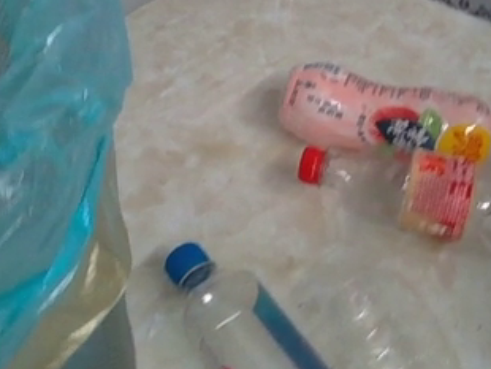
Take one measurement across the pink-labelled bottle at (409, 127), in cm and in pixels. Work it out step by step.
Real size ≈ 5.5 cm
Opposite edges: (404, 151), (419, 87)
Size in the image = √((419 − 404)² + (151 − 87)²) = 66 px
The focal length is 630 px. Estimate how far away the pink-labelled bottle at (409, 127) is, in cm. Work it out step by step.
Distance from the camera = focal length × real size / size in the image = 630 × 5.5 / 66 = 52.5 cm
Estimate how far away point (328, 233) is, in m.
0.485
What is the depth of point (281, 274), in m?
0.458
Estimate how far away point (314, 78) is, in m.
0.518
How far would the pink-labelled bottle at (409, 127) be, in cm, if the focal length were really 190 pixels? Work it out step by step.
Distance from the camera = focal length × real size / size in the image = 190 × 5.5 / 66 = 15.8 cm
